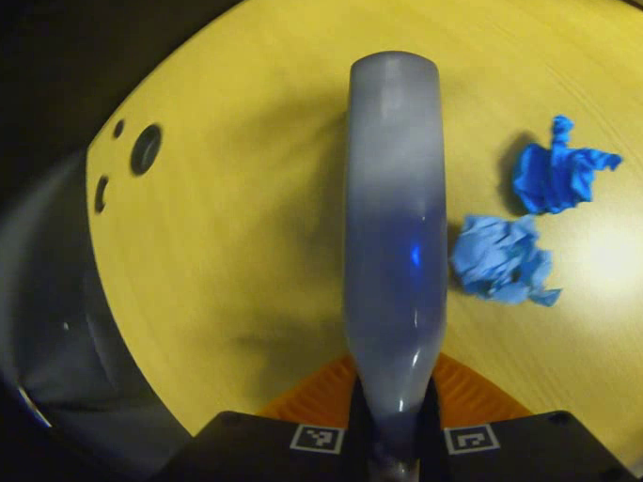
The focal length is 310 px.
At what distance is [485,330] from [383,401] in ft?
0.229

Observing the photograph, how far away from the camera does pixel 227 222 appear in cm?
18.9

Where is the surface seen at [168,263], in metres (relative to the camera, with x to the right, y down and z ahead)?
(-0.119, 0.022, 0.210)

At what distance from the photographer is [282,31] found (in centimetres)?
18.7

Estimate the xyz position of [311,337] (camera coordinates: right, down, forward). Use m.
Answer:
(-0.008, 0.063, 0.165)

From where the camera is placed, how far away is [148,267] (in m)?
0.220

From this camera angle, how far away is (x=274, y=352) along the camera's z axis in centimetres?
17.5

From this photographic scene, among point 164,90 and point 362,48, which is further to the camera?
point 164,90

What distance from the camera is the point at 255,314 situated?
180 mm

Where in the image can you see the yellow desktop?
[244,265]

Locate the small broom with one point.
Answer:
(396, 220)

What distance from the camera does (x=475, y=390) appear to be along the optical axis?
0.090 m

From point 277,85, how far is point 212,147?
67mm

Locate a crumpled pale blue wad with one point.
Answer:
(499, 259)

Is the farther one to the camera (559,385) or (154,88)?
(154,88)

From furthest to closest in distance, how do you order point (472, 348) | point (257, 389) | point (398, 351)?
point (257, 389) > point (472, 348) > point (398, 351)

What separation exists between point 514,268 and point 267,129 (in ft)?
0.557

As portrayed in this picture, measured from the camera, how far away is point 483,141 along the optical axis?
0.418 ft

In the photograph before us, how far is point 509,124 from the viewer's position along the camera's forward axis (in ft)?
0.402

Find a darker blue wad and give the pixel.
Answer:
(558, 175)

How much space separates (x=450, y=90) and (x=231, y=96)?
0.515ft
